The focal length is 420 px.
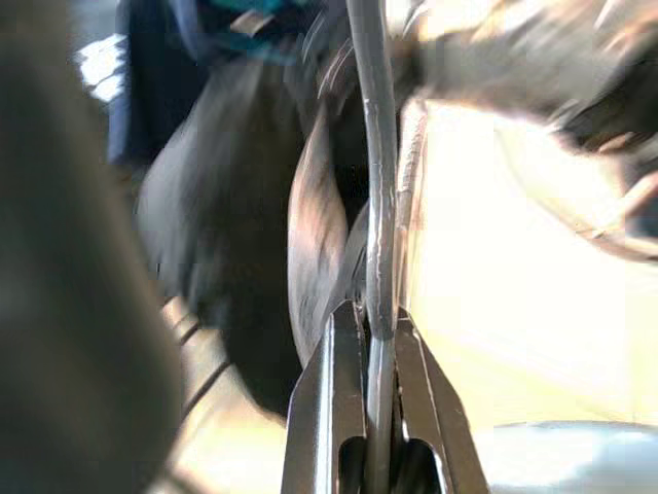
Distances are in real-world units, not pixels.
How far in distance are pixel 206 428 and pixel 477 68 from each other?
0.849 meters

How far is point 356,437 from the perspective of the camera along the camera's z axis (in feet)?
0.213

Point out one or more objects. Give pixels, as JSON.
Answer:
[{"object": "thin metal wire hanger", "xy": [372, 154]}]

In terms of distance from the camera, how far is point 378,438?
0.068 m

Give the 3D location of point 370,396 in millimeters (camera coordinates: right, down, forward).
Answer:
(7, 26, 71)

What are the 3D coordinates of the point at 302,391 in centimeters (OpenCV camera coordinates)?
(-0.5, 2.6, 7.4)

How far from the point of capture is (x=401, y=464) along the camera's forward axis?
6.7 centimetres

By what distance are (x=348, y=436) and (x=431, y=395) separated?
0.67 inches

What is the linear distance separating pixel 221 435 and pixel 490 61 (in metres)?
0.846

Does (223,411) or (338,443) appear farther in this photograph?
(223,411)

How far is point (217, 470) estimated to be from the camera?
2.646ft

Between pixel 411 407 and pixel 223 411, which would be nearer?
pixel 411 407

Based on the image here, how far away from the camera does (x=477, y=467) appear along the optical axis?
0.206 ft

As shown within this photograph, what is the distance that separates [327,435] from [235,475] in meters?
0.867

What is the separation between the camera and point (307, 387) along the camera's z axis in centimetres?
7.4

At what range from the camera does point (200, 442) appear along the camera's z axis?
83.2 cm

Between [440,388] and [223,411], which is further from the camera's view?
[223,411]

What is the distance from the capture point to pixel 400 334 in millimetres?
82
